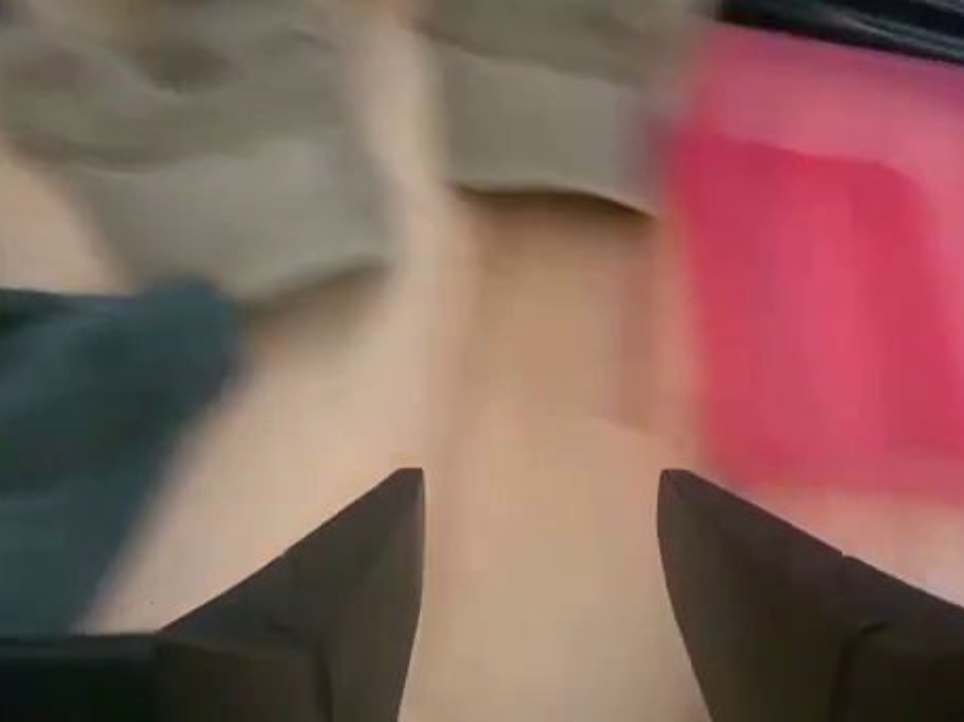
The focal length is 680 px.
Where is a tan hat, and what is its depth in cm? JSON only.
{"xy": [557, 66], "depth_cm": 37.6}
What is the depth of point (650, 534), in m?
0.318
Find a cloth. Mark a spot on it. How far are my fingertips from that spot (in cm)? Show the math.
Where the fingertips would meet: at (555, 496), depth ≈ 10.9 cm
Cloth: at (183, 114), depth ≈ 31.1 cm
Forward = object depth - fingertip depth = 31.1 - 10.9 = 20.2 cm
Right of the fingertips ≈ -15.1 cm
Down from the fingertips ≈ -14.1 cm
Straight-line distance = sqrt(forward^2 + right^2 + down^2) = sqrt(20.2^2 + (-15.1)^2 + (-14.1)^2) = 28.9 cm
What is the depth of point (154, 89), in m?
0.313
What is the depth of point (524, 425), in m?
0.331
